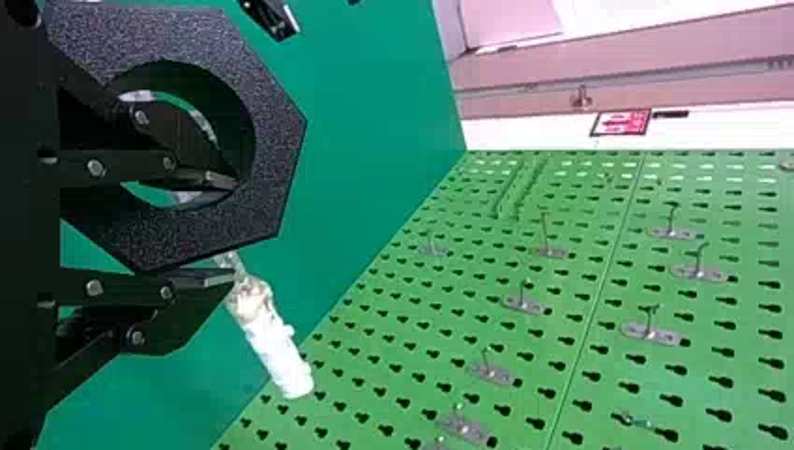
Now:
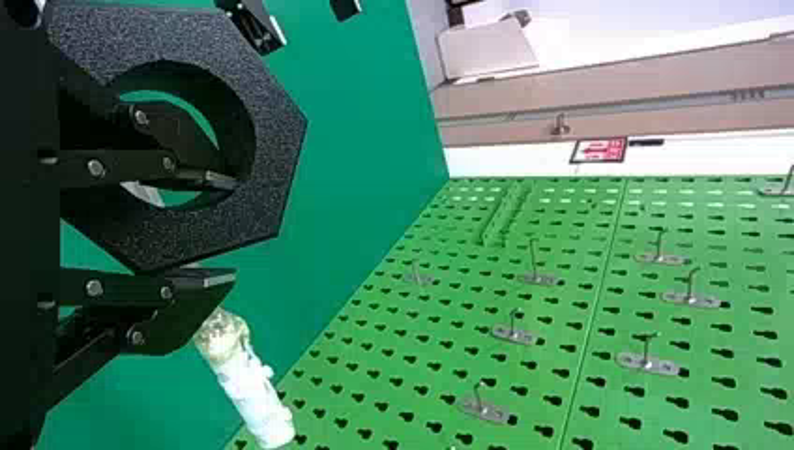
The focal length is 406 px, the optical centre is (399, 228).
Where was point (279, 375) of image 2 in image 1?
[301, 338]
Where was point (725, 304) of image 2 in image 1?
[733, 278]
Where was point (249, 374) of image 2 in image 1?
[273, 331]
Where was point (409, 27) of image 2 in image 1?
out of view
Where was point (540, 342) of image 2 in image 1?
[547, 311]
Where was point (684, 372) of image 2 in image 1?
[685, 342]
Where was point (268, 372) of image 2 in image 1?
[290, 330]
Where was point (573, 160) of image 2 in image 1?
[594, 132]
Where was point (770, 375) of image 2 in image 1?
[770, 347]
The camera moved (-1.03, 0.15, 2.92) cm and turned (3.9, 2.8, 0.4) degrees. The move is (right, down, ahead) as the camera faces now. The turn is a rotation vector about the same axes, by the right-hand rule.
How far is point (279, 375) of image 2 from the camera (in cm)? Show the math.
In image 1: (301, 338)
Lens distortion: small
With the camera's turn undone = (301, 338) rotated by (-3.9, -2.8, -0.4) degrees = (278, 371)
Parallax in y = 371 - 375 = -4 px, too small to triangulate
Depth by eye ≈ 76.8 cm
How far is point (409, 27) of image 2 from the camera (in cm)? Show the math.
In image 1: out of view, so can't triangulate
Depth by eye ≈ 105.3 cm
